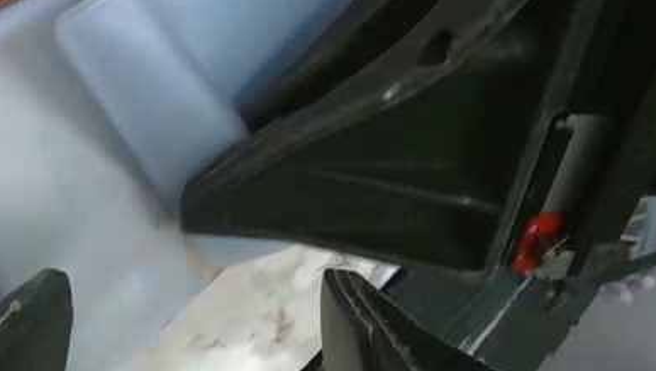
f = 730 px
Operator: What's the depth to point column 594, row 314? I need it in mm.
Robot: Around 468 millimetres.
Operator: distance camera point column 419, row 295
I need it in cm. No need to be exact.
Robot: Around 32 centimetres.
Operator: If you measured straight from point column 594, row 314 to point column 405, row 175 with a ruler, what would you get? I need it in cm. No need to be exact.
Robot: Around 33 centimetres.
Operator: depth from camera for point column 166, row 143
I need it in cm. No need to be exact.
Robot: Around 18 centimetres.
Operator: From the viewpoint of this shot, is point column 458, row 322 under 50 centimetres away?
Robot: Yes.
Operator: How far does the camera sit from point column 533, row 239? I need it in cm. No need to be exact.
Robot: Around 18 centimetres.
